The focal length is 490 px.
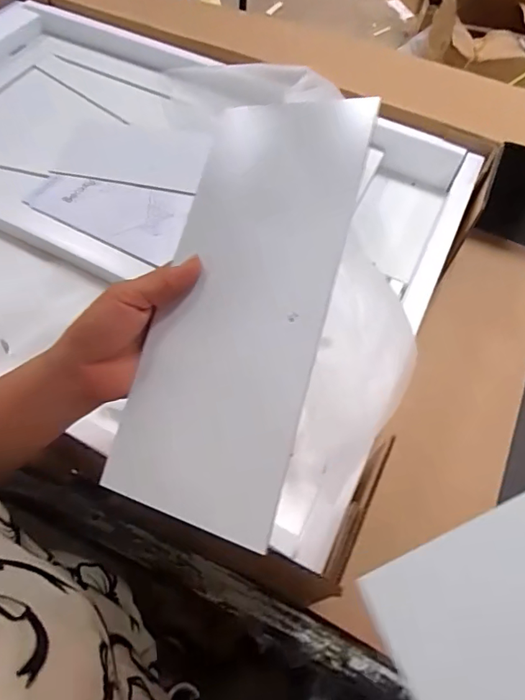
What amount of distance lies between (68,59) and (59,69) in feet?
0.09

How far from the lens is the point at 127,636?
1.417 feet

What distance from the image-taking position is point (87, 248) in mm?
623

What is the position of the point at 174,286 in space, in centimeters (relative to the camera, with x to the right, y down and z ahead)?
(-6.1, -4.4, 33.7)

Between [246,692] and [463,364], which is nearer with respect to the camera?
[463,364]

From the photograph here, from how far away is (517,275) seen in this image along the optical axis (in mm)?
747

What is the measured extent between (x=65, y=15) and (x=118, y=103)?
0.23m

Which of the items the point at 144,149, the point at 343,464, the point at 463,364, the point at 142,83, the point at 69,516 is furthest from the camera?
the point at 142,83

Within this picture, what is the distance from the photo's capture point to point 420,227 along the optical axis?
2.256ft

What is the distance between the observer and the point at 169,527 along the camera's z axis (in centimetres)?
56.9

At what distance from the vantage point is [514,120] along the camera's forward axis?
1043 millimetres

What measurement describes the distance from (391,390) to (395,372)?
0.066ft

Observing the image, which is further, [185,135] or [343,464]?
[185,135]

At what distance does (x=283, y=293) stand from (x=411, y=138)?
0.53 meters

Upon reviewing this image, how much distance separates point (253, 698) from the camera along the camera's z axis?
38.30 inches

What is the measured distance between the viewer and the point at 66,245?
24.67 inches

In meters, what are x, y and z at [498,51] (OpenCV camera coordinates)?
(1.018, -1.286, 2.080)

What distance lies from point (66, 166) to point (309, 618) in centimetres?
65.9

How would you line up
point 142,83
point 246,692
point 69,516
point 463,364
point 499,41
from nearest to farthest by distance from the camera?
point 69,516 → point 463,364 → point 142,83 → point 246,692 → point 499,41

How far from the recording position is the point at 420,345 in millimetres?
605

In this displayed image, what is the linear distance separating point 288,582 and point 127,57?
85.1 centimetres

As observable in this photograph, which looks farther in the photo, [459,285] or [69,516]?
[459,285]

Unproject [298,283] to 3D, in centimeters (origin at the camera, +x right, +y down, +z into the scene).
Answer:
(2.3, -4.3, 31.5)
